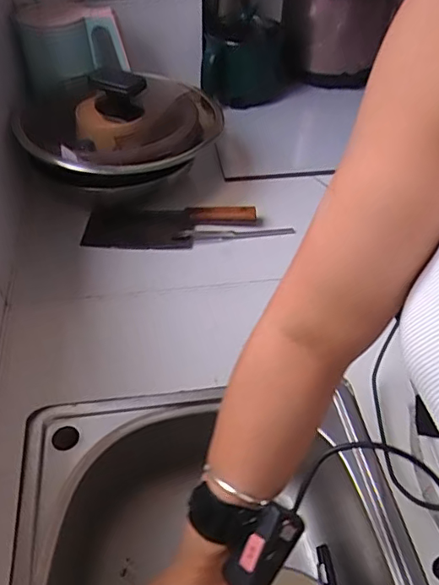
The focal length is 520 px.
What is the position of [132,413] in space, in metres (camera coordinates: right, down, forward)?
(-0.105, 0.145, 0.615)

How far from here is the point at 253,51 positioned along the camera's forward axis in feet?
3.481

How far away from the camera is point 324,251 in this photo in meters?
0.338

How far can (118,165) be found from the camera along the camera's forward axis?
0.759 meters

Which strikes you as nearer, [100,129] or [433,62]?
[433,62]

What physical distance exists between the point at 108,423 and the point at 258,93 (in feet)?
2.612

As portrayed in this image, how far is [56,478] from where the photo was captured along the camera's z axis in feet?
1.851

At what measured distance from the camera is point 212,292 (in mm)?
771

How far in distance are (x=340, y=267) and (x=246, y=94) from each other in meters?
0.854

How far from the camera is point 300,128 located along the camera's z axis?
3.890ft

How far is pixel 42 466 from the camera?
0.569 metres

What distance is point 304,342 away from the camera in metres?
0.388

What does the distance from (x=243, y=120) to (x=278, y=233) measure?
38.1 centimetres

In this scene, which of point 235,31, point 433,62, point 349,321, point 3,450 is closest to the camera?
point 433,62

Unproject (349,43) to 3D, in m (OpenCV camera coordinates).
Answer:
(0.268, -0.516, 1.081)

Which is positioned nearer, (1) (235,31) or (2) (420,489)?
(2) (420,489)

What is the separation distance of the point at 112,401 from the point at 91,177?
1.116 feet

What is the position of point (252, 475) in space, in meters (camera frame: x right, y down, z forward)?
(0.026, 0.143, 0.403)

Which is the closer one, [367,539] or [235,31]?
[367,539]

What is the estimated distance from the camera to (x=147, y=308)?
776mm

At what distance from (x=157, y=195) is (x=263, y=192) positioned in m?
0.189

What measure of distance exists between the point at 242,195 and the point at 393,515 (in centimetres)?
56.3

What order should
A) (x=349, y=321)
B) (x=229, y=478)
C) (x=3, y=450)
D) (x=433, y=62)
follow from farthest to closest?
(x=3, y=450), (x=229, y=478), (x=349, y=321), (x=433, y=62)
